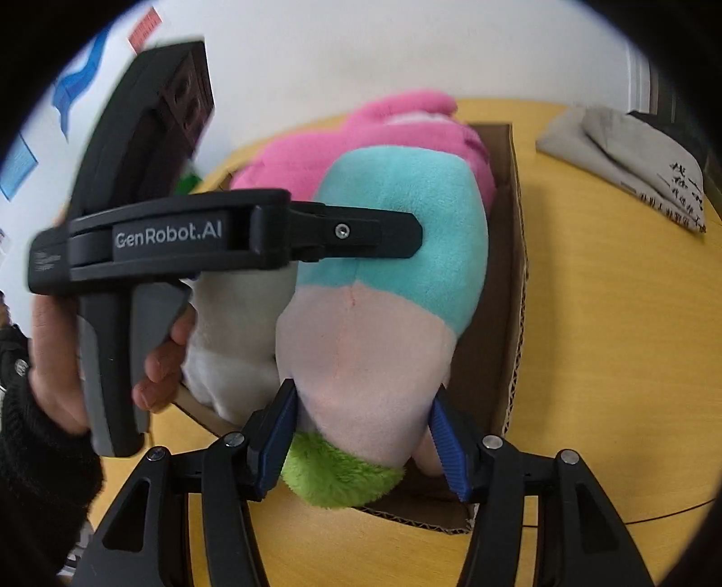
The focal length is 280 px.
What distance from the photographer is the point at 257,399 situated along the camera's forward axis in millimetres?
178

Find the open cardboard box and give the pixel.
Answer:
(512, 316)

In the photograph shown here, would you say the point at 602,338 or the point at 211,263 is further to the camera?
the point at 602,338

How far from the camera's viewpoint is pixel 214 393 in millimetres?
174

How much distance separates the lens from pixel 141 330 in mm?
96

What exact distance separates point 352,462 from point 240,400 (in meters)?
0.115

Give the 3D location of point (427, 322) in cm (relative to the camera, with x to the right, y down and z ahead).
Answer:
(2.6, 0.4, 11.1)

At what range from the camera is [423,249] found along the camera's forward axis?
0.374ft

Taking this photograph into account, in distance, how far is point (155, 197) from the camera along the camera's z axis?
3.40 inches

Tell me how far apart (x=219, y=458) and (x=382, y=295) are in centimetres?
8.5

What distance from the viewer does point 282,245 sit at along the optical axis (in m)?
0.068

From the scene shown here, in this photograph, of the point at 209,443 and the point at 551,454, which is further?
the point at 209,443

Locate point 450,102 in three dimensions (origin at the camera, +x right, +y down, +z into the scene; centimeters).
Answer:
(10.0, -24.1, 24.1)

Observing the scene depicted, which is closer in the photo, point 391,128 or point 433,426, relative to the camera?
point 433,426

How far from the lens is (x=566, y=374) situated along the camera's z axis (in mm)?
164

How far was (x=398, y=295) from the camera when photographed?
0.371 feet

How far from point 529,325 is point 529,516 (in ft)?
0.479

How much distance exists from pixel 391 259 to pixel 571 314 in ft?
0.585

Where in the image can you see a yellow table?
(609, 339)
